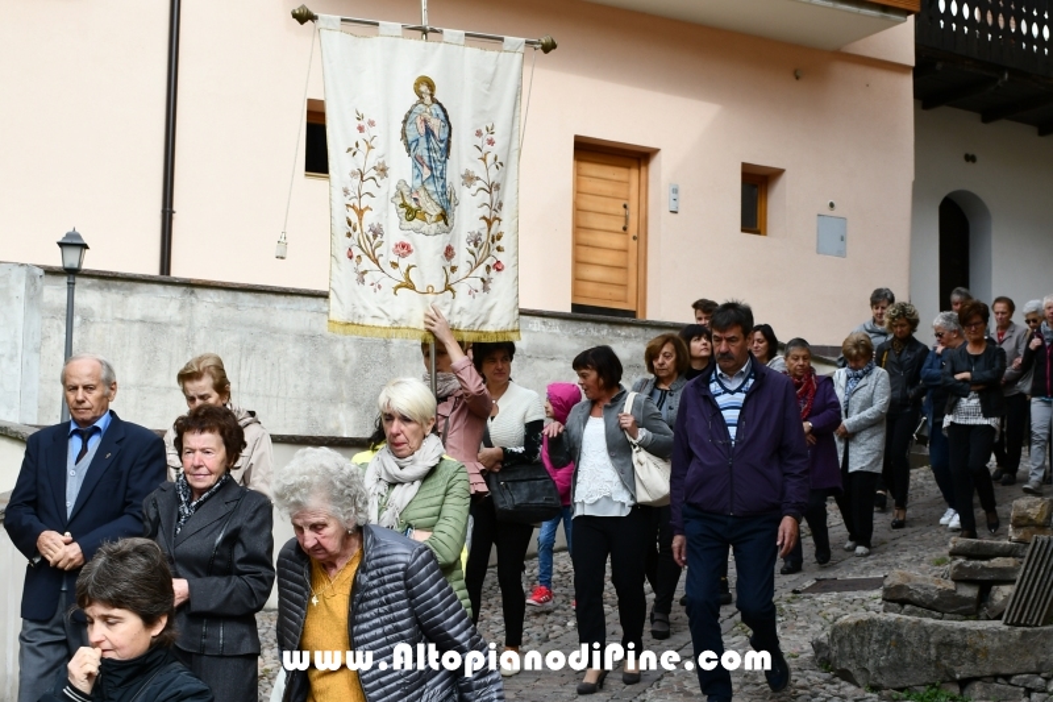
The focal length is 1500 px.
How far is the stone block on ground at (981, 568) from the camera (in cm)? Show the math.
Edges: (950, 570), (1020, 569)
Actual span ≈ 38.5 cm
Span in the image = √((1020 - 950)² + (570 - 569)²) = 70 px
Distance = focal length · actual span / span in the image = 1500 · 38.5 / 70 = 825.0 cm
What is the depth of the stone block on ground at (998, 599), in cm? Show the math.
Edges: (1004, 584), (989, 619)
Actual span ≈ 20.8 cm
Span in the image = √((1004 - 989)² + (619 - 584)²) = 38 px
Distance = focal length · actual span / span in the image = 1500 · 20.8 / 38 = 821.1 cm
